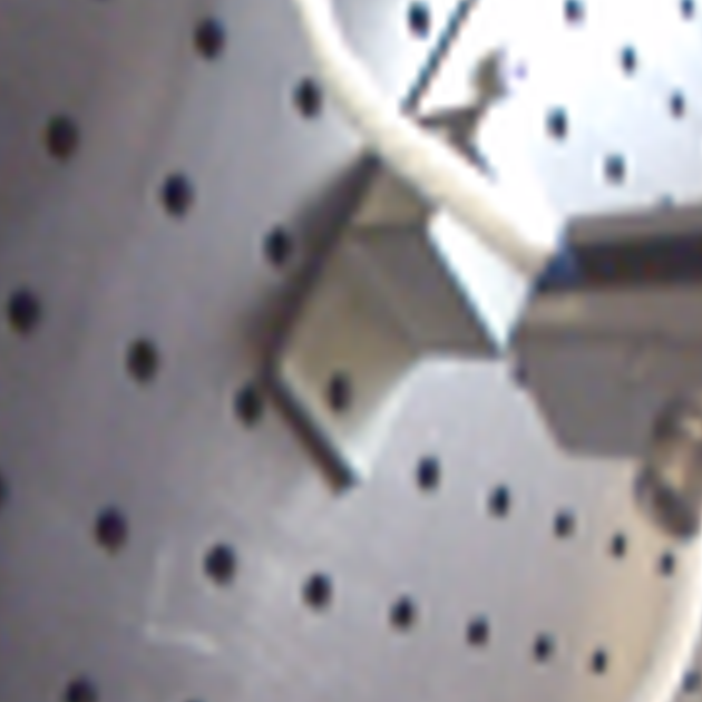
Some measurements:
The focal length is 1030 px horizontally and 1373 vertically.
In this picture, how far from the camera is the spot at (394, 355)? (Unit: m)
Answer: That's 0.217 m.
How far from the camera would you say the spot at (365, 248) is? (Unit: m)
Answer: 0.208 m from the camera.
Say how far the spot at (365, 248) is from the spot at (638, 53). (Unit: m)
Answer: Close to 0.111 m.
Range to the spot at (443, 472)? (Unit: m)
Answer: Estimated at 0.233 m.
